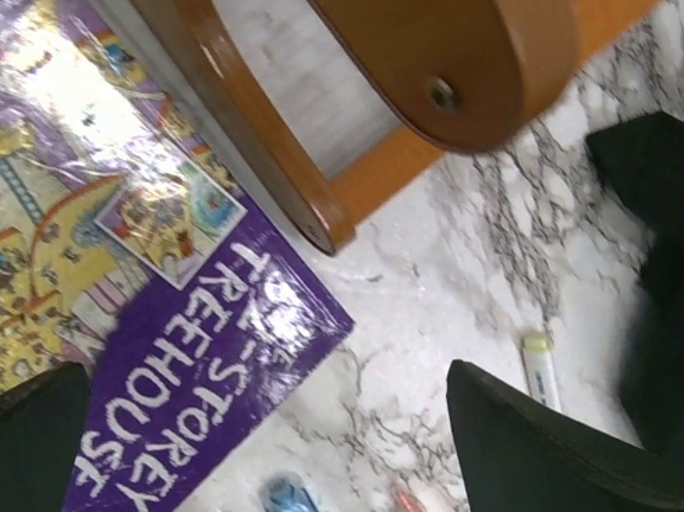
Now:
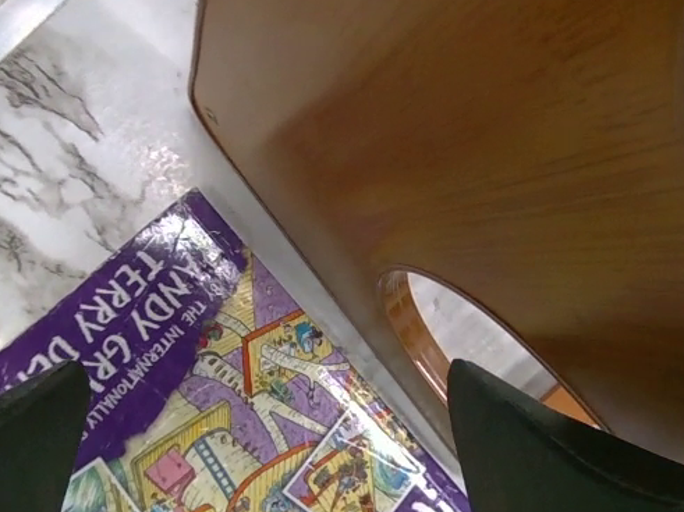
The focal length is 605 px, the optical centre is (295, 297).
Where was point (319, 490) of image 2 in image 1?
[134, 223]
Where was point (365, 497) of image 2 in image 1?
[183, 234]
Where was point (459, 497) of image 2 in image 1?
[280, 242]
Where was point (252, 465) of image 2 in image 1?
[61, 191]
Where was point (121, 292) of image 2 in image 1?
out of view
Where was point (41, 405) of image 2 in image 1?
on the gripper
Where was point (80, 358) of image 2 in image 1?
out of view
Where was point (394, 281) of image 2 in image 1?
out of view
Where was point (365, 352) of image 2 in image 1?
[193, 99]
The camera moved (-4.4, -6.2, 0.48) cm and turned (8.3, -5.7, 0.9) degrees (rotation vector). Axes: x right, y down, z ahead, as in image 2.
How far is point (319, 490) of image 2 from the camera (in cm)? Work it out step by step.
Same point in image 1: (134, 223)
Lens distortion: small
With the camera's turn undone = (134, 223) rotated by (-8.3, 5.7, -0.9) degrees = (198, 314)
Disparity in y = 314 - 490 = -176 px
Pixels from centre = 314 - 297 = 17 px
Depth = (focal length * move down - pixels from centre * move ahead) / disparity = (605 * (-6.2) - 17 * 0.48) / (-176) = (-3751 - 8.16) / (-176) = -3759.16 / (-176) = 21.4 cm
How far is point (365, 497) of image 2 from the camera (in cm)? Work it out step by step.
Same point in image 1: (183, 234)
Lens distortion: small
With the camera's turn undone = (183, 234) rotated by (-8.3, 5.7, -0.9) degrees = (244, 323)
Disparity in y = 323 - 497 = -174 px
Pixels from centre = 323 - 297 = 26 px
Depth = (focal length * move down - pixels from centre * move ahead) / disparity = (605 * (-6.2) - 26 * 0.48) / (-174) = (-3751 - 12.48) / (-174) = -3763.48 / (-174) = 21.6 cm
